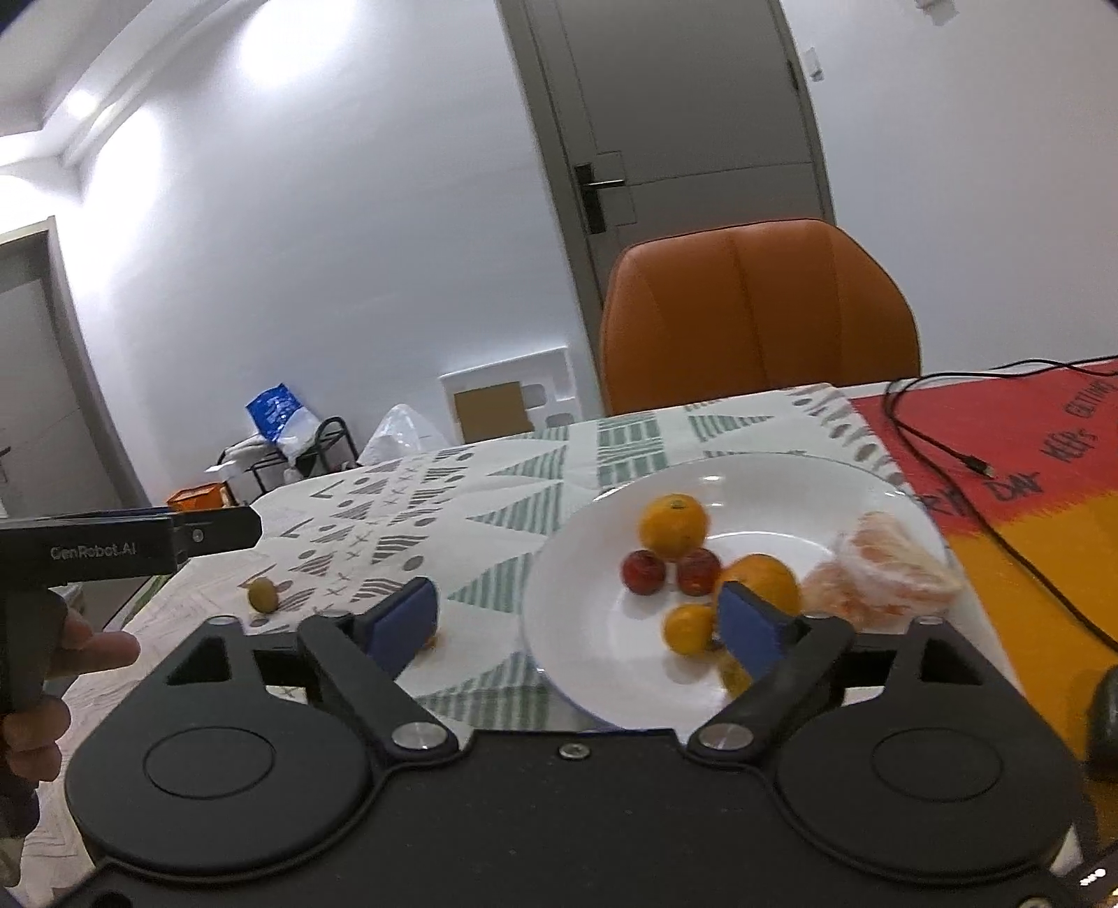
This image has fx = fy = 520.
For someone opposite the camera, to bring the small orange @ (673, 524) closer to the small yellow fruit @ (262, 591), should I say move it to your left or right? right
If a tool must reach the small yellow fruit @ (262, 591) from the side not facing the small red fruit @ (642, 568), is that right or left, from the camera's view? left
